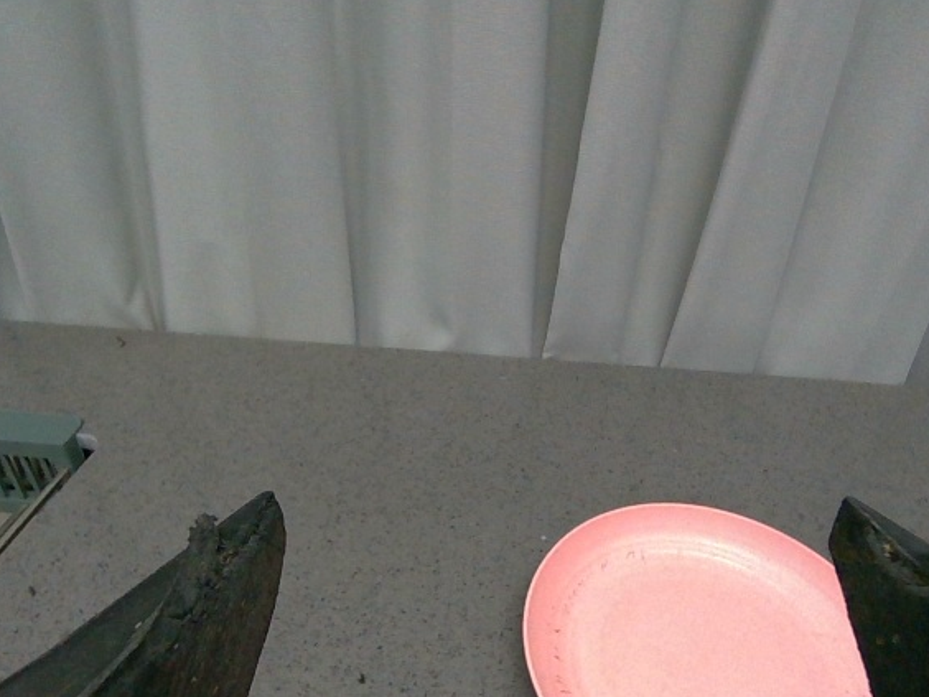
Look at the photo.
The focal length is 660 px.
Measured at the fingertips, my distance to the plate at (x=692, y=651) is 34.5 cm.
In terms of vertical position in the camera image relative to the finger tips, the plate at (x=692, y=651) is further down.
